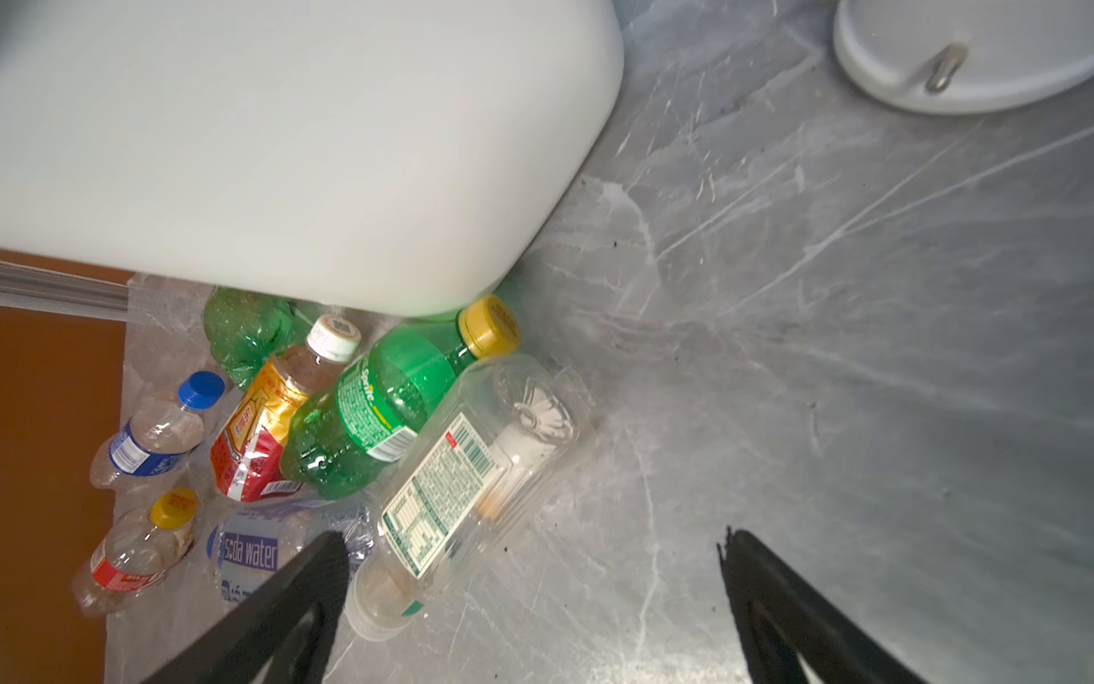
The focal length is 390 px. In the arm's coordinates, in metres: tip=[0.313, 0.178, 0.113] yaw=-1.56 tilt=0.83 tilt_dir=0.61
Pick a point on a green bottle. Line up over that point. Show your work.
Green bottle: at (359, 423)
Where the gripper would land: (644, 484)
Offset right in the picture ≈ -0.126 m
Offset up in the picture ≈ 0.026 m
Picture right, in the arm's axes = (cos(yaw), sin(yaw)) = (cos(-1.56), sin(-1.56)) = (0.011, -1.000)
Picture up, in the arm's axes = (-sin(yaw), cos(yaw)) = (1.000, 0.011)
Move = offset right × picture right + offset up × picture up = -0.126 × (0.011, -1.000) + 0.026 × (1.000, 0.011) = (0.025, 0.126) m
Goal = tip + move = (0.313, 0.178) + (0.025, 0.126) = (0.338, 0.304) m
Length of the move = √(0.025² + 0.126²) = 0.128 m
Lined up to begin with (within 0.02 m)? 0.128 ≥ 0.02, so no
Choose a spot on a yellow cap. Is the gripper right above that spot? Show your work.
Yellow cap: at (488, 321)
Where the gripper would land: (644, 484)
Offset right in the picture ≈ -0.058 m
Offset up in the picture ≈ 0.072 m
Picture right, in the arm's axes = (cos(yaw), sin(yaw)) = (cos(-1.56), sin(-1.56)) = (0.011, -1.000)
Picture up, in the arm's axes = (-sin(yaw), cos(yaw)) = (1.000, 0.011)
Move = offset right × picture right + offset up × picture up = -0.058 × (0.011, -1.000) + 0.072 × (1.000, 0.011) = (0.071, 0.059) m
Goal = tip + move = (0.313, 0.178) + (0.071, 0.059) = (0.384, 0.237) m
Length of the move = √(0.071² + 0.059²) = 0.092 m
Lined up (within 0.02 m)? 0.092 ≥ 0.02, so no
